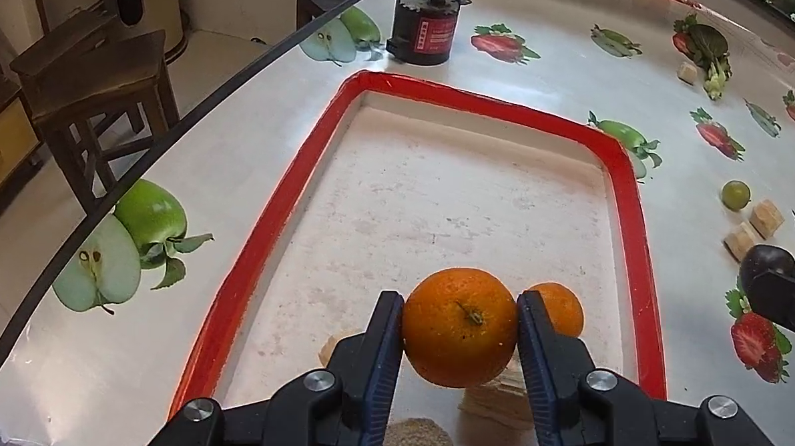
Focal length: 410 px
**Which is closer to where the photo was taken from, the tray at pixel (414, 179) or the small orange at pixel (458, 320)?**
The small orange.

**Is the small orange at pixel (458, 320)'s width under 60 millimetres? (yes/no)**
yes

